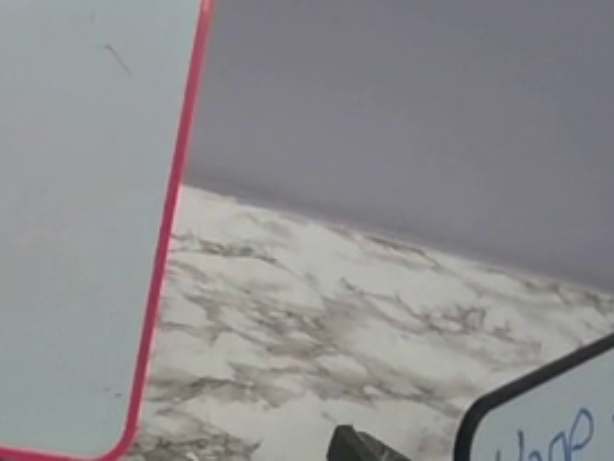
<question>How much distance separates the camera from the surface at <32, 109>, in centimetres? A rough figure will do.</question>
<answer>48cm</answer>
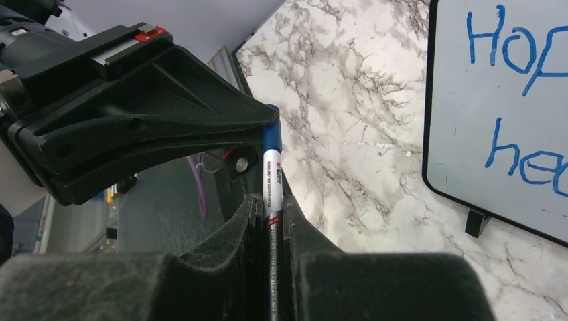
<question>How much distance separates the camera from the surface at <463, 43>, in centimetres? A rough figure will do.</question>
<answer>22cm</answer>
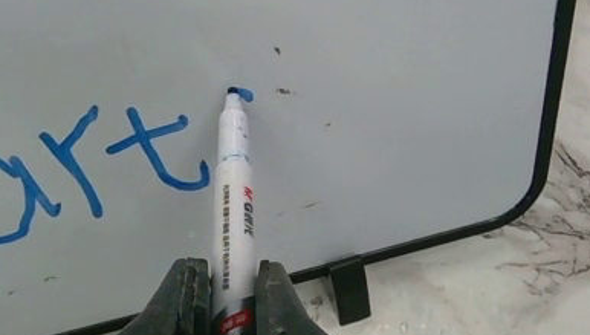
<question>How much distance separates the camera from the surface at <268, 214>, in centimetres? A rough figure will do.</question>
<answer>22cm</answer>
